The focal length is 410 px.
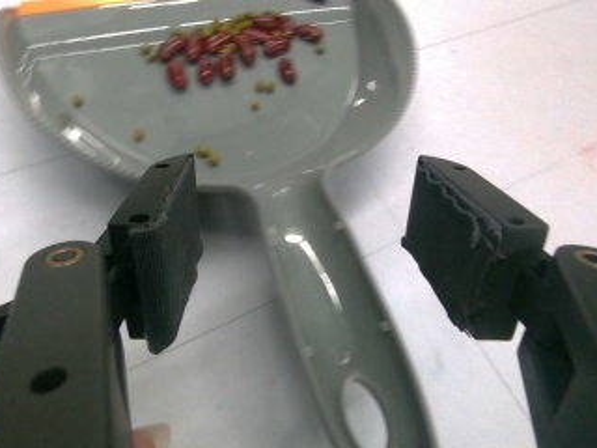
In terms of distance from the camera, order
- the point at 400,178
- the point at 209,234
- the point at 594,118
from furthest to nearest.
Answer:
the point at 594,118 → the point at 400,178 → the point at 209,234

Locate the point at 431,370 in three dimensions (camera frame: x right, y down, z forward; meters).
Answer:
(0.048, 0.054, 0.150)

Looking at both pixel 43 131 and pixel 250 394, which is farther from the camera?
pixel 43 131

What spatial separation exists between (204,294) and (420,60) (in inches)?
6.73

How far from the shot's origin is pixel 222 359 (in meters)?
0.139

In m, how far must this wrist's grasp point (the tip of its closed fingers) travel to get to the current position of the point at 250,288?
0.056

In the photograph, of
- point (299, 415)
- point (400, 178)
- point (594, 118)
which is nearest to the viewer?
point (299, 415)

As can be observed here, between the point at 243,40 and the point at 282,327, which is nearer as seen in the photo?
the point at 282,327

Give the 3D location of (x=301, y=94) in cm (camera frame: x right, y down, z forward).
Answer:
(0.1, -6.4, 20.1)

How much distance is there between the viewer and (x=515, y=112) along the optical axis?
217 millimetres

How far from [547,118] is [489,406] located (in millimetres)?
154

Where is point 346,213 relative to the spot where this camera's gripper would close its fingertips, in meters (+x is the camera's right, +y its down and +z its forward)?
(0.020, 0.000, 0.066)

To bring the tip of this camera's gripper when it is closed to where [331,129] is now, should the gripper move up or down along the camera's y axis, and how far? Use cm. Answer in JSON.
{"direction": "up", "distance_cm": 4.0}

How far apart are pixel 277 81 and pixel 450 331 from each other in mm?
139

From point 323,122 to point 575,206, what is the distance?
0.408ft

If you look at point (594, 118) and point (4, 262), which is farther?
point (594, 118)

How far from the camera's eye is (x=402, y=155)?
19.2 centimetres

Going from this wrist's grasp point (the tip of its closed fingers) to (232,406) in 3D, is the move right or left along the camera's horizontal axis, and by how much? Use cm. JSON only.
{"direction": "left", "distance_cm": 2.2}

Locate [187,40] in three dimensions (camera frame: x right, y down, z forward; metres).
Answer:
(-0.056, -0.093, 0.201)

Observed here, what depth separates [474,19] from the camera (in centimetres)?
24.8

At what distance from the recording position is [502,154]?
0.202 metres

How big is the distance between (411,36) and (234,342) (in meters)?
0.191

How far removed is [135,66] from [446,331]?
0.598ft

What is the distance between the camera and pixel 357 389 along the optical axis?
0.141 m

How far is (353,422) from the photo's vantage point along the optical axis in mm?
137

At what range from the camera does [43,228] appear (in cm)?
14.9

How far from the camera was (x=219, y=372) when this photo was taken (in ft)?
0.450
